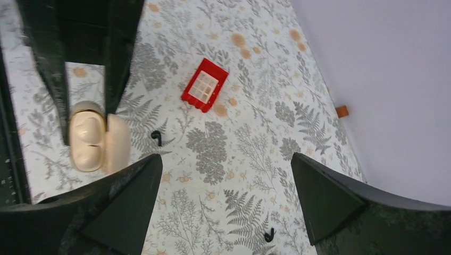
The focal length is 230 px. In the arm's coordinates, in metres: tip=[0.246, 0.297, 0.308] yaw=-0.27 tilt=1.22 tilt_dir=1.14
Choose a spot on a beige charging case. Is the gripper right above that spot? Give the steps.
Beige charging case: at (100, 148)
Spot straight below the gripper: (162, 188)
Error right in the image ~ -0.079 m
Error up in the image ~ 0.011 m
Image right, in the arm's axes = (cos(yaw), sin(yaw)) = (cos(-0.27), sin(-0.27)) = (0.964, -0.267)
Image up, in the arm's axes = (-sin(yaw), cos(yaw)) = (0.267, 0.964)
Move = error right * image right + error up * image up = -0.079 * (0.964, -0.267) + 0.011 * (0.267, 0.964) = (-0.073, 0.032) m
Target = tip + move = (0.246, 0.297) + (-0.073, 0.032) = (0.173, 0.329) m
Distance to move = sqrt((-0.073)**2 + 0.032**2) = 0.080 m
Lined up (within 0.02 m)? 0.080 >= 0.02, so no
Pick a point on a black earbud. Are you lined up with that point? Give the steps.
Black earbud: at (155, 135)
Spot straight below the gripper: (162, 188)
Error right in the image ~ -0.021 m
Error up in the image ~ 0.094 m
Image right, in the arm's axes = (cos(yaw), sin(yaw)) = (cos(-0.27), sin(-0.27)) = (0.964, -0.267)
Image up, in the arm's axes = (-sin(yaw), cos(yaw)) = (0.267, 0.964)
Move = error right * image right + error up * image up = -0.021 * (0.964, -0.267) + 0.094 * (0.267, 0.964) = (0.005, 0.096) m
Target = tip + move = (0.246, 0.297) + (0.005, 0.096) = (0.251, 0.393) m
Distance to move = sqrt(0.005**2 + 0.096**2) = 0.096 m
Lined up (within 0.02 m)? 0.096 >= 0.02, so no
